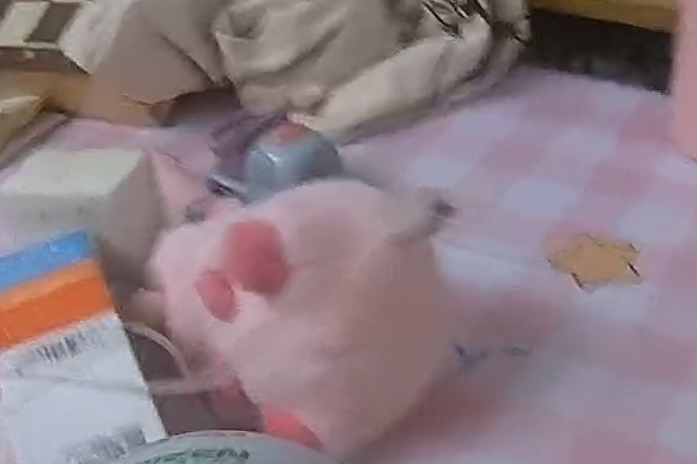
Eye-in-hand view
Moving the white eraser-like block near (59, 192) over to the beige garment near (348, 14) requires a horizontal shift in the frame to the right.
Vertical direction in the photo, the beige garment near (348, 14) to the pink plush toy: down.
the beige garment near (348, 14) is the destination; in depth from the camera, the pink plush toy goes farther
